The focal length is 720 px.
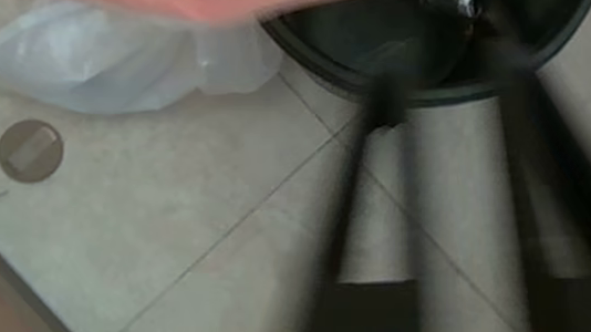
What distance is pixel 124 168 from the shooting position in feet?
2.344

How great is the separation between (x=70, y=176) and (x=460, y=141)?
1.237ft

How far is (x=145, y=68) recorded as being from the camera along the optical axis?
65.8cm

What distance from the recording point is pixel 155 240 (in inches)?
27.89

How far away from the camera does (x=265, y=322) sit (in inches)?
27.65

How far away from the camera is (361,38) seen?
0.697 metres

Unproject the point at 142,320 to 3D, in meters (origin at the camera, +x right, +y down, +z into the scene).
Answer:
(-0.138, 0.140, 0.701)

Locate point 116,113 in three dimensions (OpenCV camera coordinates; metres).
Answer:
(-0.171, -0.052, 0.720)

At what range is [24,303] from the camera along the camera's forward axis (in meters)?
0.655

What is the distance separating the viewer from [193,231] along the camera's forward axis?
70.9 cm

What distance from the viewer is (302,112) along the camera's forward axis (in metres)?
0.714

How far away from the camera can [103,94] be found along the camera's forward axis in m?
0.672

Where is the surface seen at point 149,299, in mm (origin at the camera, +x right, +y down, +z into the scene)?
(-132, 122, 703)
